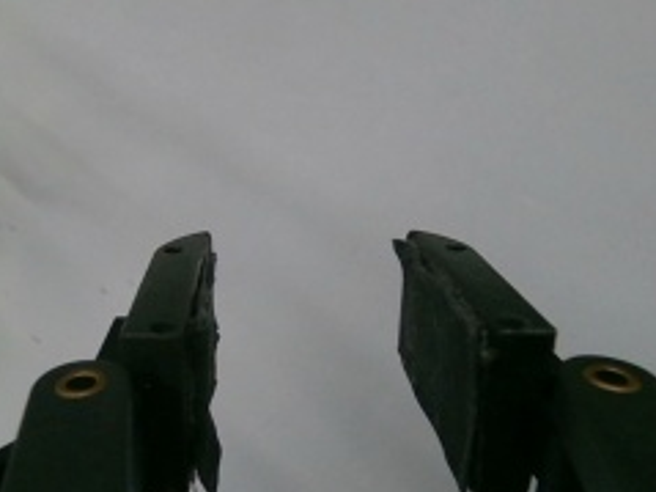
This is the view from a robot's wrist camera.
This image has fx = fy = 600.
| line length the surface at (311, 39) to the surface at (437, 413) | 21.2cm. |
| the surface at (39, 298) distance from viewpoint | 20.1cm. |
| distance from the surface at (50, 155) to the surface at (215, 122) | 7.2cm. |
